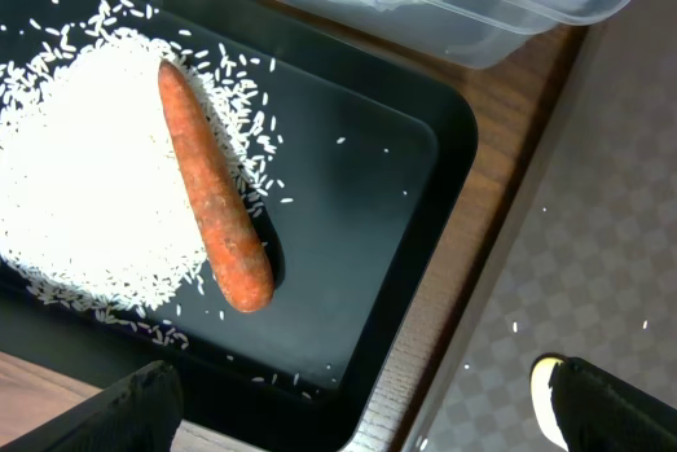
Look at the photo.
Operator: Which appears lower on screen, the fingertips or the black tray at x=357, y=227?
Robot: the fingertips
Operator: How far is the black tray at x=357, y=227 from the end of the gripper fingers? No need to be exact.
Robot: 14 centimeters
